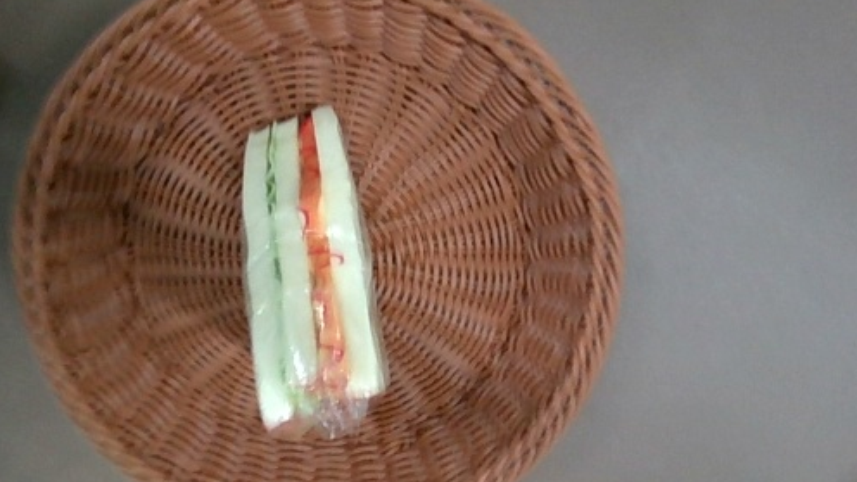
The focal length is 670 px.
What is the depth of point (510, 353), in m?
0.366
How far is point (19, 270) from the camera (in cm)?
31.1
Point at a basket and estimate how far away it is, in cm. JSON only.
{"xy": [514, 190], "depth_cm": 36.4}
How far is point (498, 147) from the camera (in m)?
0.356
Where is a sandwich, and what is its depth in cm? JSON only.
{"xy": [310, 273], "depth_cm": 28.3}
